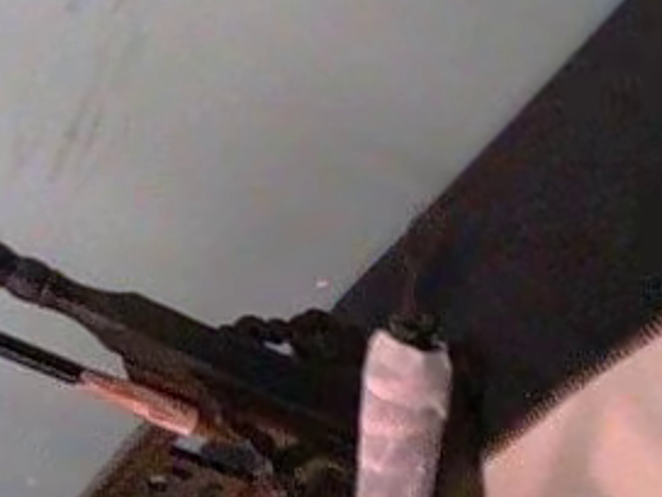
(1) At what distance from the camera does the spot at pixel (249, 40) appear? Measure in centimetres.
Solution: 40.1cm.
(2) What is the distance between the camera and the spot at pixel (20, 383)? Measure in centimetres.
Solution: 58.0cm.
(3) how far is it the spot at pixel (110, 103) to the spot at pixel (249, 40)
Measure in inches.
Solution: 2.9in.
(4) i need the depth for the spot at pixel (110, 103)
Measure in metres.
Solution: 0.428m.
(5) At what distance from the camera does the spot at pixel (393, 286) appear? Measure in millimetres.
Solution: 451mm.
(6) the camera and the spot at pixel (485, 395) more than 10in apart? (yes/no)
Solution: Yes.
